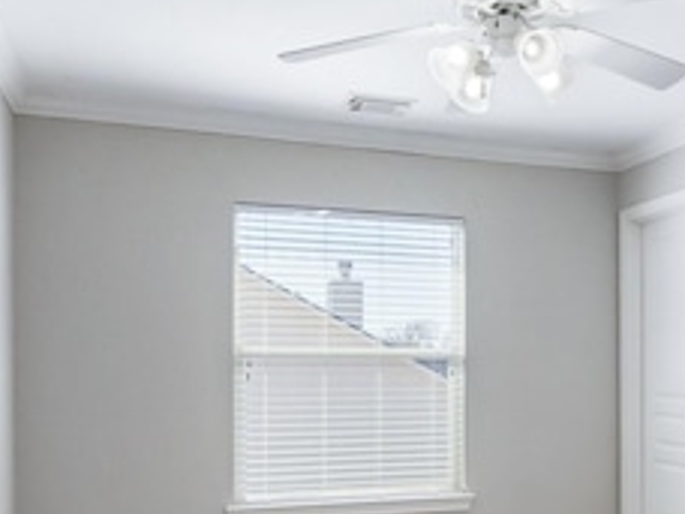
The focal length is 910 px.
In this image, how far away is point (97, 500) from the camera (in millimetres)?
4145

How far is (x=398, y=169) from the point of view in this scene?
4.66 metres

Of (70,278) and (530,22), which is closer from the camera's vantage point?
(530,22)

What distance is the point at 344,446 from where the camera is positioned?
4512 millimetres

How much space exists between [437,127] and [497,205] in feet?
1.84

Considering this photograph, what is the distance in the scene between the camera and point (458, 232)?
4732mm

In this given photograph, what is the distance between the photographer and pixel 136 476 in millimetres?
4201

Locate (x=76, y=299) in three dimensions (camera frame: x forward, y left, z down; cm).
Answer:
(423, 115, 20)

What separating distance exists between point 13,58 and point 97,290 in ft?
3.39

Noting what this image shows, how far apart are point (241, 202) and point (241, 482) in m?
1.33

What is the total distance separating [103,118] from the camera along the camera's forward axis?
4.35 meters

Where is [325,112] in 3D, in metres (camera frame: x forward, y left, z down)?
(4.30, 0.05, -0.64)

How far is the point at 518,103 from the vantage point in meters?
4.10

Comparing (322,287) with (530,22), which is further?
(322,287)

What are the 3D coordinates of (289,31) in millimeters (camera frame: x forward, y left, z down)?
(3364, 163, -779)

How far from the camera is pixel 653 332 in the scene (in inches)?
182

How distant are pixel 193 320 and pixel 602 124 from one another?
2.15m

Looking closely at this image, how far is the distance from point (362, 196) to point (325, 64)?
102 centimetres

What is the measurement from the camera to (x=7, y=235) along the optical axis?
4023mm

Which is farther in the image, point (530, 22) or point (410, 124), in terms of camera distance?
point (410, 124)

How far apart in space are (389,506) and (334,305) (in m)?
1.04
